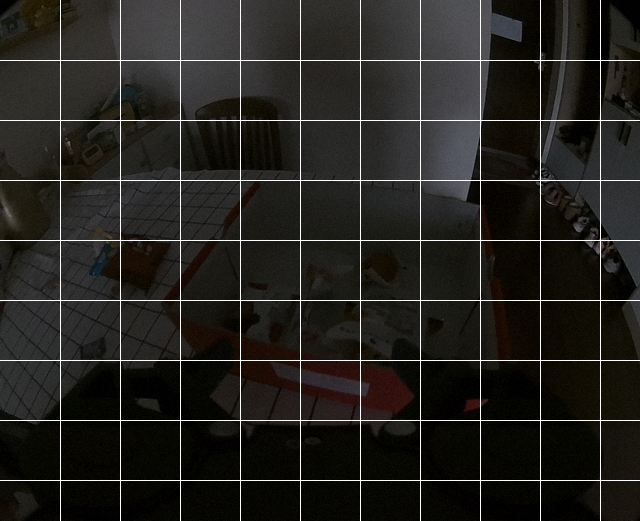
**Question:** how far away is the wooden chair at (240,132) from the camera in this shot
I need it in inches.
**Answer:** 45.1

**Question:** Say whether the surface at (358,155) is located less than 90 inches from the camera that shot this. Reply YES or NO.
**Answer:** YES

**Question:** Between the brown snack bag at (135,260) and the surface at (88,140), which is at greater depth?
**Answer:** surface at (88,140)

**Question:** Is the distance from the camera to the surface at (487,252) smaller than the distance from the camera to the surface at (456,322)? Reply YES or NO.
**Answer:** YES

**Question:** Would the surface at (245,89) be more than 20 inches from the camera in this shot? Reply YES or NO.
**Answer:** YES

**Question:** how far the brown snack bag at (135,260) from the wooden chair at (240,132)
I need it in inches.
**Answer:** 38.1

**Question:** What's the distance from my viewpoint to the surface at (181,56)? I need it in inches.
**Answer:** 36.5

